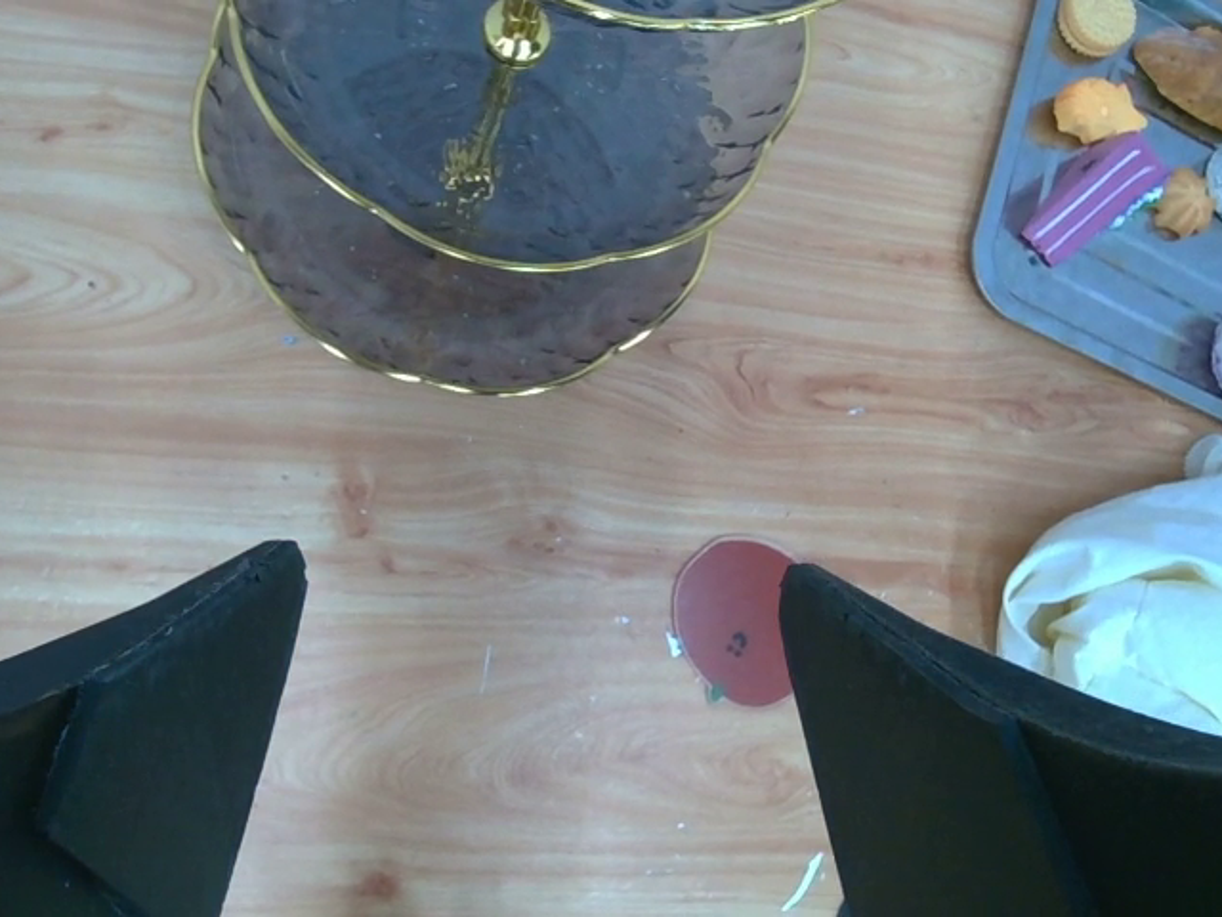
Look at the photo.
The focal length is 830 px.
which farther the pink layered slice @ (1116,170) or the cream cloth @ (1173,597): the pink layered slice
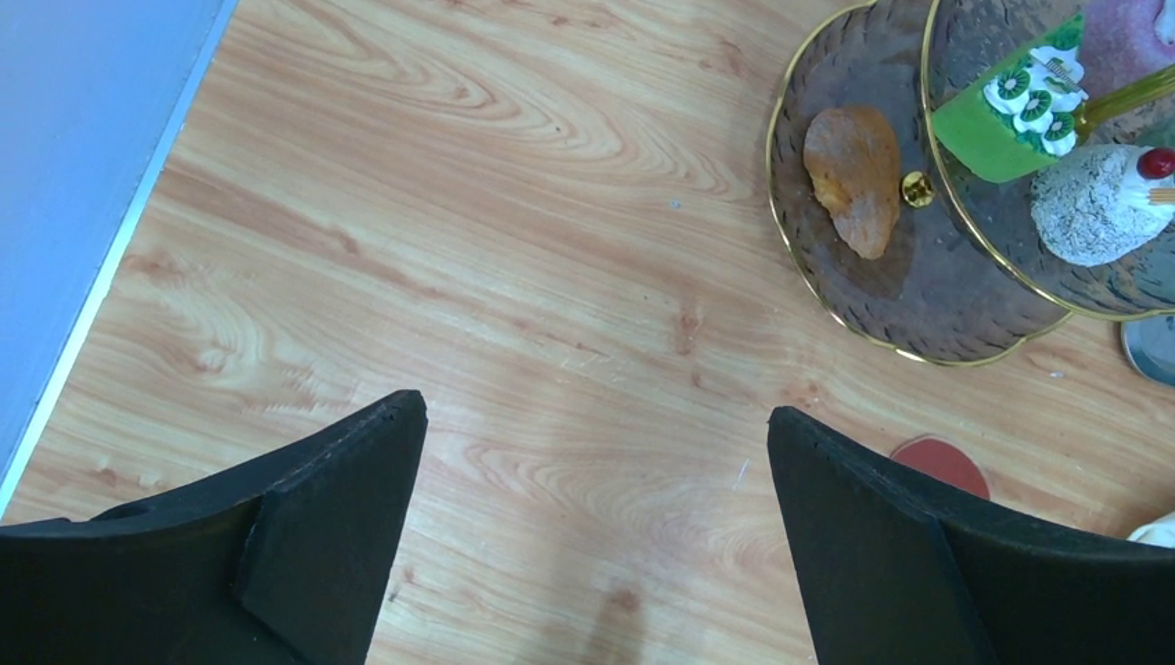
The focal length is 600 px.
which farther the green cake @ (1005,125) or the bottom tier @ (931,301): the bottom tier
